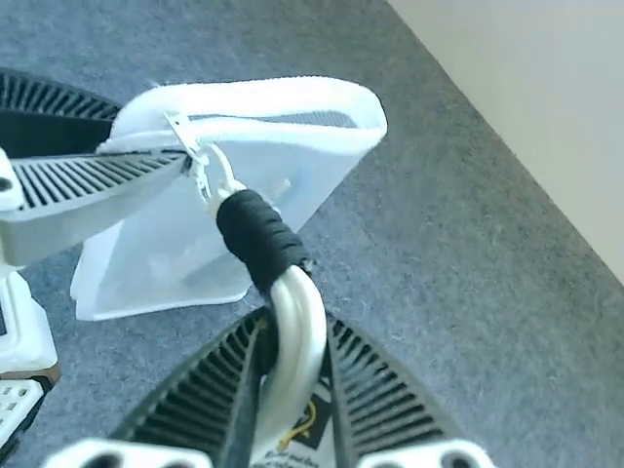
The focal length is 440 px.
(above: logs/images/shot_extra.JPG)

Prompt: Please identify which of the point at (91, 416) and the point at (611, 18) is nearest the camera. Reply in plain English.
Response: It's the point at (91, 416).

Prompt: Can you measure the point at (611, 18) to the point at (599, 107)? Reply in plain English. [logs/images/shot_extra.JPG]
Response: I'd say 3.3 inches.

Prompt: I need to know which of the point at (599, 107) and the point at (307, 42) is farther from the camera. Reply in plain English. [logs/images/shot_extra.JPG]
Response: the point at (307, 42)

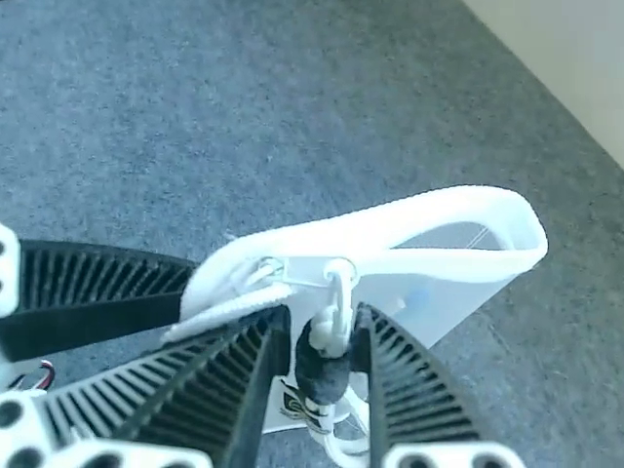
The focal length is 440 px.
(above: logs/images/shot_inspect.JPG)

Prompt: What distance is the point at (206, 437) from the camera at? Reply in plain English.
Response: Depth: 3.2 inches.

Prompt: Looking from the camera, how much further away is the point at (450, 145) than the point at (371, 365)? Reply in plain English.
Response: The gap is 14.8 inches.

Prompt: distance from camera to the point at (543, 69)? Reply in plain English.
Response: Estimated at 22.4 inches.

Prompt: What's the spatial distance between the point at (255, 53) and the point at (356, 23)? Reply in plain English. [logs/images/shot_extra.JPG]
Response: Looks like 6.1 inches.

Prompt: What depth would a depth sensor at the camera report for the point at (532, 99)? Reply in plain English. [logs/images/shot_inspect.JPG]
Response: It's 21.2 inches away.

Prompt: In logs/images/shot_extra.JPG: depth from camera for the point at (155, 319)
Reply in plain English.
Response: The camera is 13.4 inches from the point at (155, 319).

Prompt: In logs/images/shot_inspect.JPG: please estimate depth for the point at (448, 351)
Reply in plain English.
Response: It's about 13.7 inches away.

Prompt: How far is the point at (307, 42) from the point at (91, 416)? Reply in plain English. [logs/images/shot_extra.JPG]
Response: Roughly 17.4 inches in a straight line.

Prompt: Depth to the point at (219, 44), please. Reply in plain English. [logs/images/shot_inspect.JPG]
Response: The depth is 20.0 inches.

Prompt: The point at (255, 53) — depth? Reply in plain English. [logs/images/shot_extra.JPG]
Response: The camera is 19.5 inches from the point at (255, 53).

